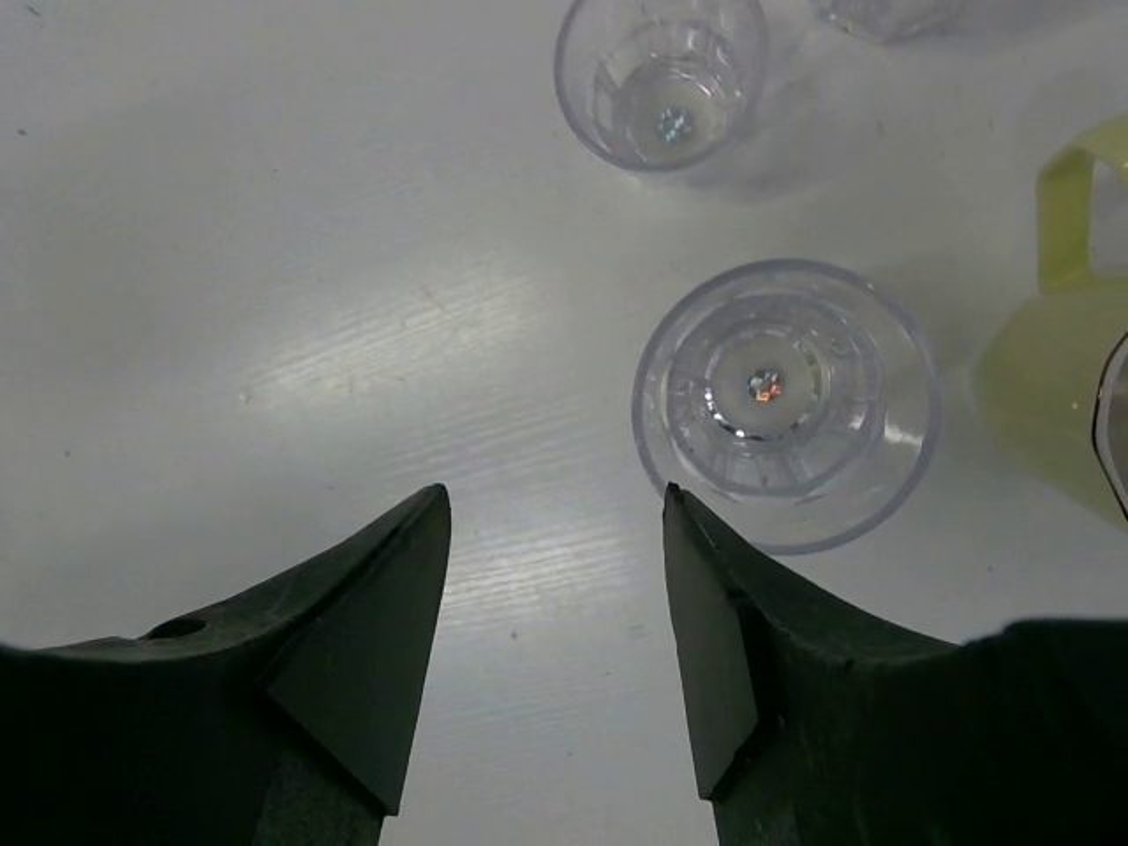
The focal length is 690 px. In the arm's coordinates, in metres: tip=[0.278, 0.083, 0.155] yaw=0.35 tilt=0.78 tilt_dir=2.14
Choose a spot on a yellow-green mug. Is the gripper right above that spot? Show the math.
Yellow-green mug: at (1051, 379)
Where the gripper would land: (643, 423)
Error right in the image ≈ 0.119 m
Error up in the image ≈ 0.025 m
Image right, in the arm's axes = (cos(yaw), sin(yaw)) = (cos(0.35), sin(0.35)) = (0.939, 0.343)
Image up, in the arm's axes = (-sin(yaw), cos(yaw)) = (-0.343, 0.939)
Move = error right × image right + error up × image up = 0.119 × (0.939, 0.343) + 0.025 × (-0.343, 0.939) = (0.103, 0.064) m
Goal = tip + move = (0.278, 0.083) + (0.103, 0.064) = (0.381, 0.147) m
Distance to move = √(0.103² + 0.064²) = 0.121 m
Lined up (within 0.02 m)? 0.121 ≥ 0.02, so no
